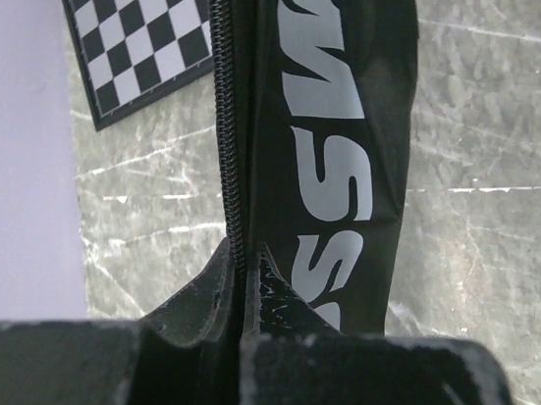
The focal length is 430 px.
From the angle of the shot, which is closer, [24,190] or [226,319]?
[226,319]

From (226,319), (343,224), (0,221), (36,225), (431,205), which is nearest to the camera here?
(226,319)

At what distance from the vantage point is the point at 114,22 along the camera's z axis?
0.508 m

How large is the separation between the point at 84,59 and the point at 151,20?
119 mm

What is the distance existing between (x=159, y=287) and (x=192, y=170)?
16.1 centimetres

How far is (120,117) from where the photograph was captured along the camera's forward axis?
518 mm

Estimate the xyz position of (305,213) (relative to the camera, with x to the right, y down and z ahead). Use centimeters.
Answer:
(1.4, 0.4, 17.1)

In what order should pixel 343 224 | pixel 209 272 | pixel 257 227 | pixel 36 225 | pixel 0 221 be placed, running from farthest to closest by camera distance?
pixel 36 225 → pixel 0 221 → pixel 343 224 → pixel 257 227 → pixel 209 272

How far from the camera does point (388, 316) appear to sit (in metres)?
0.409

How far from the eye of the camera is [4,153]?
1.682 ft

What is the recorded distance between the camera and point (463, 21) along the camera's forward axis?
0.355 m

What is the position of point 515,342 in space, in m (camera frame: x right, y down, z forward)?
(0.209, 0.119, 0.361)

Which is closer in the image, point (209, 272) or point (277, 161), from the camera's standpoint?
point (209, 272)

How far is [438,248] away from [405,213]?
1.68 inches

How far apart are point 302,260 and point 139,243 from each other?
42.0cm

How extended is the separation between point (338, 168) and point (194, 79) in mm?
322

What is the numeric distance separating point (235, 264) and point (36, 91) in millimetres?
552

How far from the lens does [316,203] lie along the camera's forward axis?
17.7 cm

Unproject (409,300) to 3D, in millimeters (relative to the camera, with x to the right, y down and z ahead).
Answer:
(131, 92, 399)

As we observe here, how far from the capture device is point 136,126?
0.534 metres

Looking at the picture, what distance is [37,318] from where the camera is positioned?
55.3 centimetres

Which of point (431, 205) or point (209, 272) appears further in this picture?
point (431, 205)

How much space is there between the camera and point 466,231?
1.214 ft
